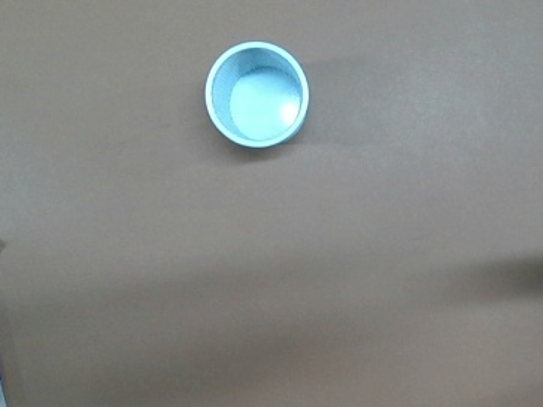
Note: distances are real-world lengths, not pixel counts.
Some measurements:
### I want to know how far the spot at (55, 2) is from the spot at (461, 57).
42.0 cm

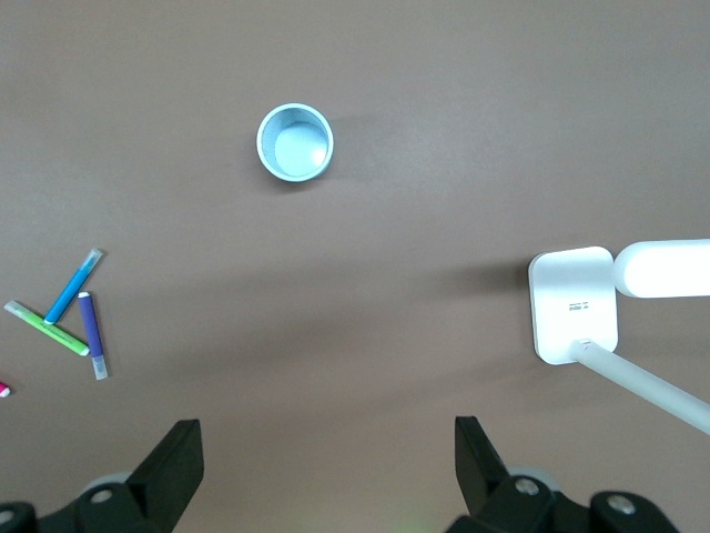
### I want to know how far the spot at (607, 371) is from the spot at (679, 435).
27.7 cm

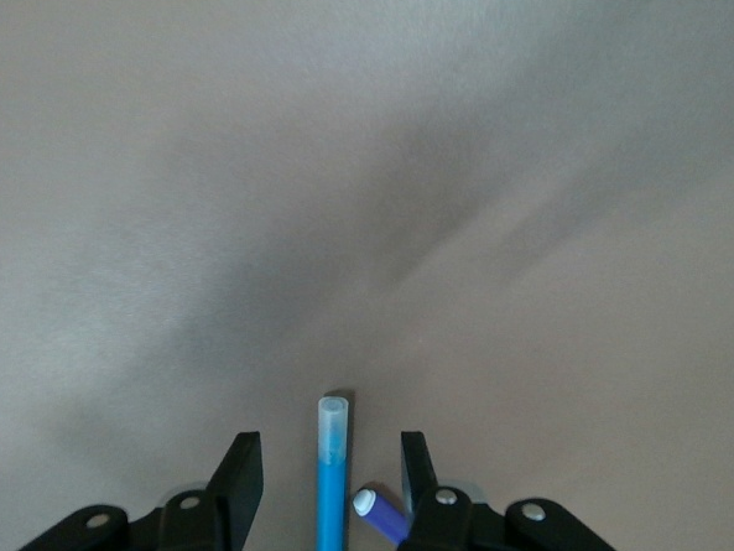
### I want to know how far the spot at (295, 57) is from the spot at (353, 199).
6.4 cm

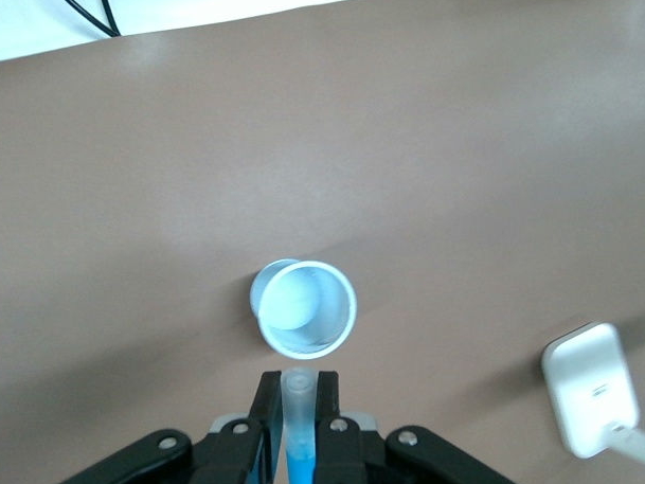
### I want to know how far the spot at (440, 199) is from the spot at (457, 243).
6.0 cm

